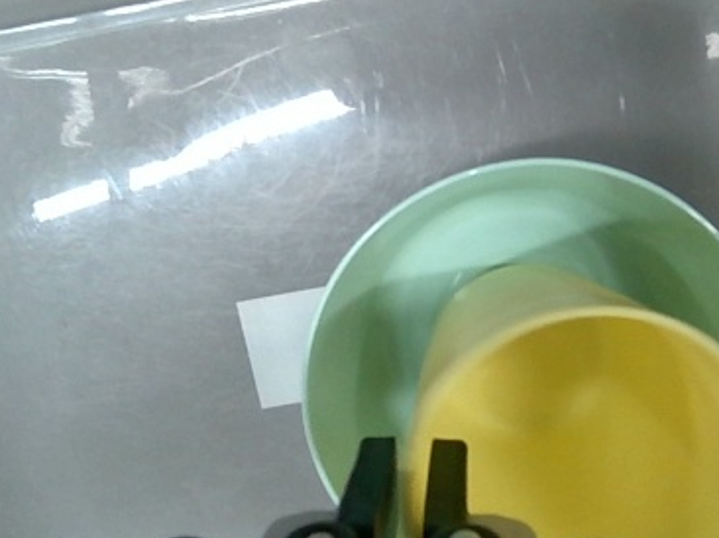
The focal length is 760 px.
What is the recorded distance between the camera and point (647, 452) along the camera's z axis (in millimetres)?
192

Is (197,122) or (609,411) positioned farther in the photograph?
(197,122)

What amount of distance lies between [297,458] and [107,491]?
0.064m

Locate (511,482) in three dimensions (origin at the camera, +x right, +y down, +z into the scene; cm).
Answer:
(4.3, 5.9, 21.2)

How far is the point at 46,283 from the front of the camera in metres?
0.249

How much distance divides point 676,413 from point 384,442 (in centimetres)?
7.8

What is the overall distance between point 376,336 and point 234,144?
0.234 ft

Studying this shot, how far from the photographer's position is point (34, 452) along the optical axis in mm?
264

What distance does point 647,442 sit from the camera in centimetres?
19.3

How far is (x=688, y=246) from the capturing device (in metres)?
0.195

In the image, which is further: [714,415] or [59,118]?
[59,118]

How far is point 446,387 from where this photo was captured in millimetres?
151

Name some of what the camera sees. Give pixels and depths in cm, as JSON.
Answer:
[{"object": "box", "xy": [79, 199], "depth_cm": 24.2}, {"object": "white label", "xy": [274, 350], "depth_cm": 24.6}, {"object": "bowl", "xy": [511, 228], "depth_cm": 22.6}]

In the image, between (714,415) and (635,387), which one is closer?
(714,415)

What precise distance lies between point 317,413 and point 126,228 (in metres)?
0.087

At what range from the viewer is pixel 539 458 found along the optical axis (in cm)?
21.9

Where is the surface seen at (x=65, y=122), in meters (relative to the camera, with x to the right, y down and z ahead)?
(-0.086, -0.044, 0.236)

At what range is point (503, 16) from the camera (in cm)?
21.3
